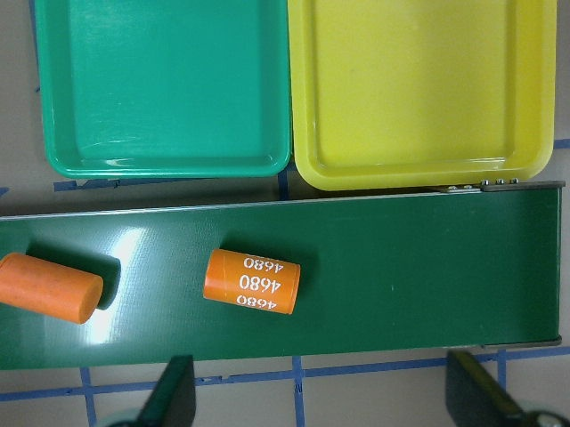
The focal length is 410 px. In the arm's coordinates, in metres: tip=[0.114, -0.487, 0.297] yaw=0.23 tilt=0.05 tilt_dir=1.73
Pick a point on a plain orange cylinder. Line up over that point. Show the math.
Plain orange cylinder: pixel (36, 285)
Where the gripper would land: (299, 259)
Error right in the picture ≈ -0.239 m
Error up in the picture ≈ -0.013 m
Picture right, in the arm's axes = (cos(yaw), sin(yaw)) = (cos(0.23), sin(0.23)) = (0.974, 0.228)
Picture up, in the arm's axes = (-sin(yaw), cos(yaw)) = (-0.228, 0.974)
Move = error right × picture right + error up × picture up = -0.239 × (0.974, 0.228) + (-0.013) × (-0.228, 0.974) = (-0.230, -0.067) m
Goal = tip + move = (0.114, -0.487) + (-0.230, -0.067) = (-0.116, -0.554) m
Length of the move = √((-0.230)² + (-0.067)²) = 0.240 m
Lined up before moving (within 0.02 m)? 0.240 ≥ 0.02, so no
